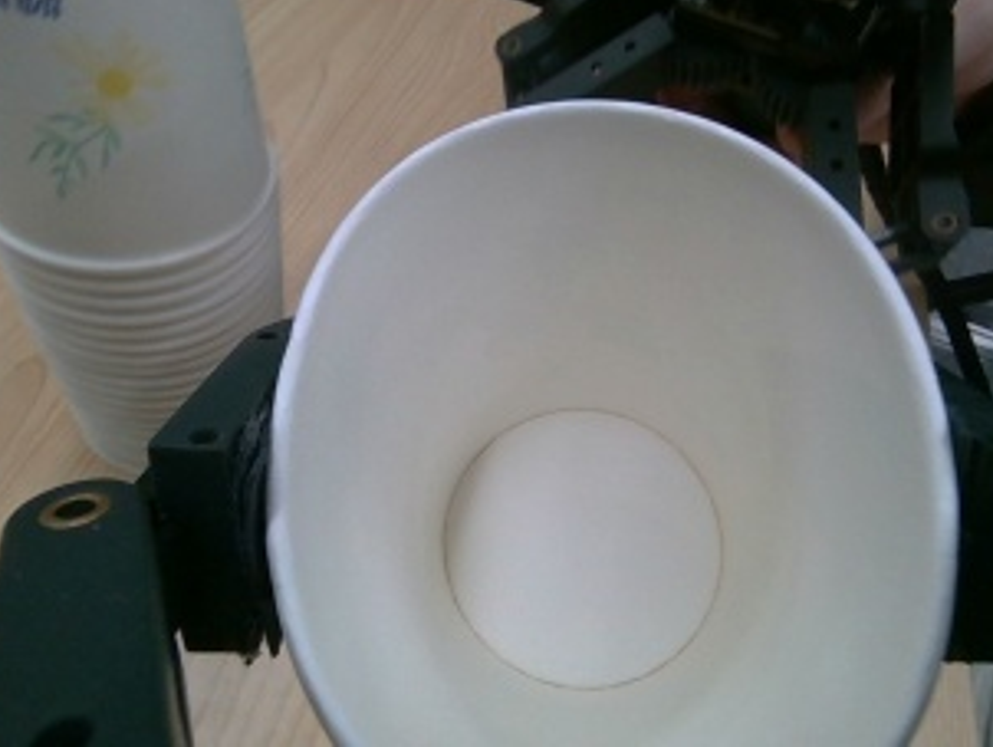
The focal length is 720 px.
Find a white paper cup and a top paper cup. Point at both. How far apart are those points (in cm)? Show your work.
White paper cup: pixel (613, 488), depth: about 11.4 cm
Top paper cup: pixel (90, 51), depth: about 13.1 cm
Gap in the image plane: about 12.1 cm
Depth gap = 13.1 - 11.4 = 1.7 cm
Straight-line distance = sqrt(gap in the image plane^2 + depth gap^2) = sqrt(12.1^2 + 1.7^2) = 12.2 cm
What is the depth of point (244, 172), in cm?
17.3
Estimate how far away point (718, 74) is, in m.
0.18
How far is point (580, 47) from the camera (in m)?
0.20
